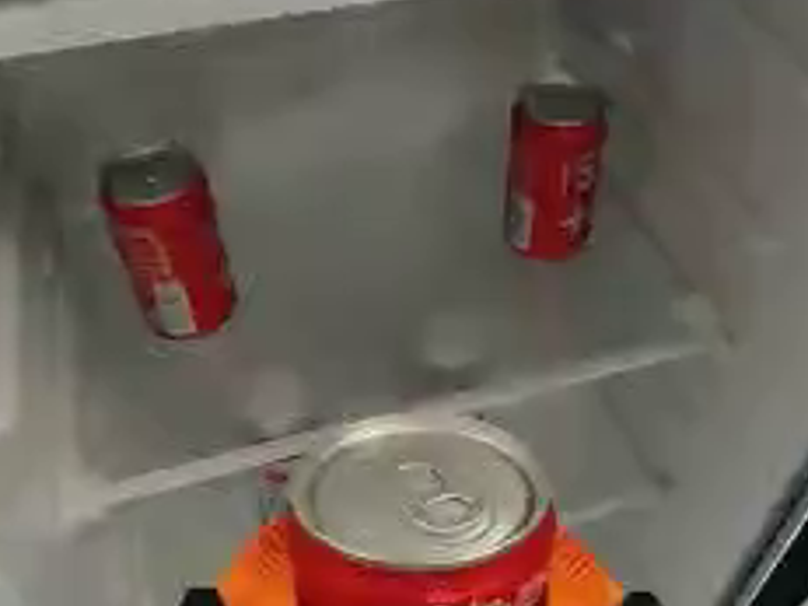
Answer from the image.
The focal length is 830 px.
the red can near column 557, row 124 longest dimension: 103 mm
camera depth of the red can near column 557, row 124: 476 mm
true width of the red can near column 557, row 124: 54 mm
